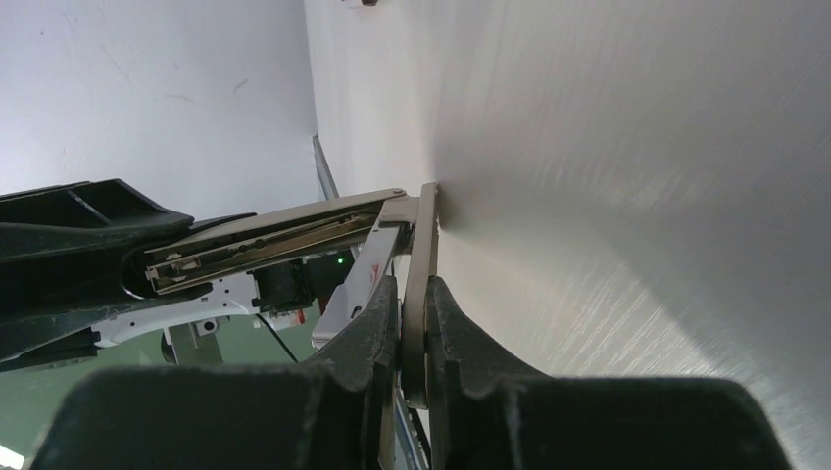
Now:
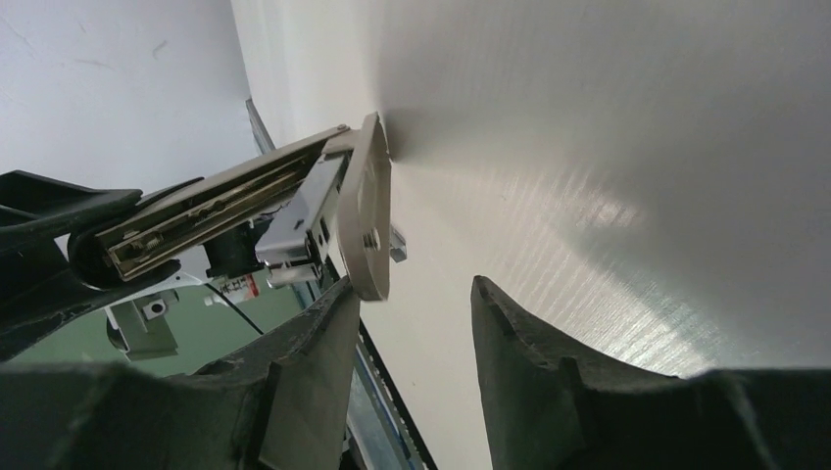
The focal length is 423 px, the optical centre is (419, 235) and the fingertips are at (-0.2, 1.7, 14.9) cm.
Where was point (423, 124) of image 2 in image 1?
[475, 202]
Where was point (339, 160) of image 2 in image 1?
[395, 230]
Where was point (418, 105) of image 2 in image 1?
[472, 181]
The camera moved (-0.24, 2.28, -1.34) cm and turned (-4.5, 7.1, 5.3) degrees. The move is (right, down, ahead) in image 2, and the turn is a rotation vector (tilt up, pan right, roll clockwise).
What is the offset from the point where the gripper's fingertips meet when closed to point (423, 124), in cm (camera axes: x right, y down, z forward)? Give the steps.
Same point in image 1: (475, 202)
Lens distortion: small
Without the rotation = (475, 202) rotated by (4.5, -7.1, -5.3) degrees = (418, 166)
Disparity in y = 166 − 124 = 42 px
Pixels from centre = 166 − 235 = -69 px
Depth = (focal length × move down − pixels from centre × move ahead) ÷ disparity = (423 × 2.28 − (-69) × (-1.34)) ÷ 42 = (964.44 − 92.46) ÷ 42 = 871.98 ÷ 42 = 20.8 cm
Right of the camera = (x − centre x) × depth ÷ focal length = (423 − 419) × 20.8 ÷ 423 = 0.2 cm
Down from the camera = (y − centre y) × depth ÷ focal length = (124 − 235) × 20.8 ÷ 423 = -5.5 cm
From the fingertips = (right, down, depth) − fingertips = (0.2, -5.5, 20.8) − (-0.2, 1.7, 14.9) = (0.4, -7.2, 5.9) cm
Would the fingertips close on that exact spot? no
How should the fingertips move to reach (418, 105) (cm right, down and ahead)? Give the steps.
Same point in image 1: (472, 181)
Lens distortion: small
Without the rotation = (472, 181) rotated by (4.5, -7.1, -5.3) degrees = (413, 145)
Disparity in y = 145 − 105 = 40 px
Pixels from centre = 145 − 235 = -90 px
Depth = (focal length × move down − pixels from centre × move ahead) ÷ disparity = (423 × 2.28 − (-90) × (-1.34)) ÷ 40 = (964.44 − 120.6) ÷ 40 = 843.84 ÷ 40 = 21.1 cm
Right of the camera = (x − centre x) × depth ÷ focal length = (418 − 419) × 21.1 ÷ 423 = 0.0 cm
Down from the camera = (y − centre y) × depth ÷ focal length = (105 − 235) × 21.1 ÷ 423 = -6.5 cm
From the fingertips = (right, down, depth) − fingertips = (0.0, -6.5, 21.1) − (-0.2, 1.7, 14.9) = (0.2, -8.2, 6.2) cm
Would the fingertips close on that exact spot? no
